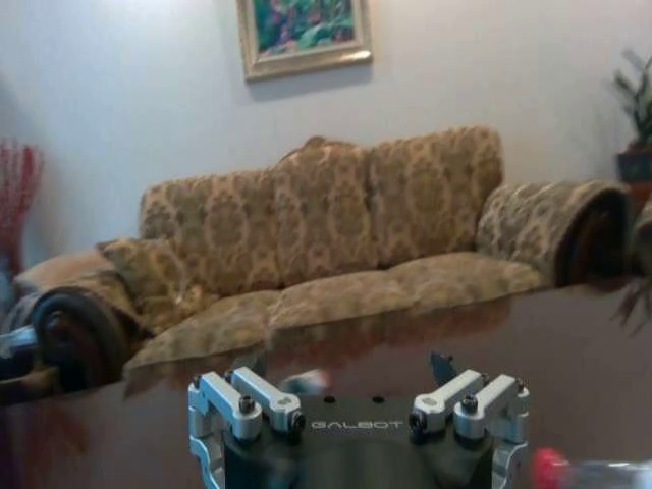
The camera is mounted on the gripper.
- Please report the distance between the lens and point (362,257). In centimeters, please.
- 175.6 centimeters
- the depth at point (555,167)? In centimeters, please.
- 212.9 centimeters
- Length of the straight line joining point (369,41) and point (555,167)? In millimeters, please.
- 1348 millimeters
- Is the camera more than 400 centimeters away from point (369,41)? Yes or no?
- No
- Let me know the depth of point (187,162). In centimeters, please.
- 202.6 centimeters
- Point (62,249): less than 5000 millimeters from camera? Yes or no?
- Yes
